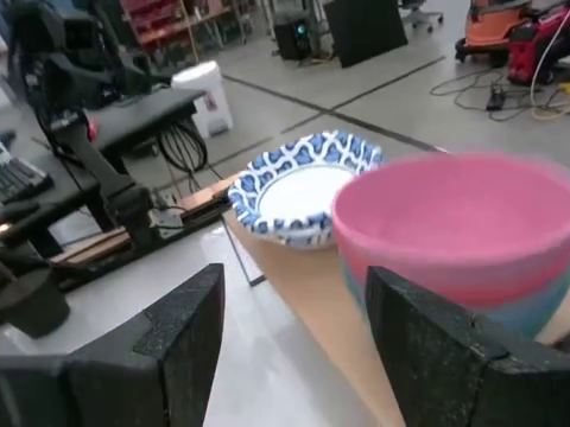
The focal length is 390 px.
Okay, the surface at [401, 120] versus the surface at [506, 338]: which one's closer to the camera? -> The surface at [506, 338] is nearer.
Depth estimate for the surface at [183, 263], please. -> I'd say 768 mm.
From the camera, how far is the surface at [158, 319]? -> Its depth is about 71 mm.
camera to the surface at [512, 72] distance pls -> Maybe 2934 mm.
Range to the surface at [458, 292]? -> 217 mm or so.
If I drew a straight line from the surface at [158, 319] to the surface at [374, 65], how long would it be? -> About 4563 mm, straight-line.
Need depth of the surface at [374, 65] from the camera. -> I'd say 4224 mm.
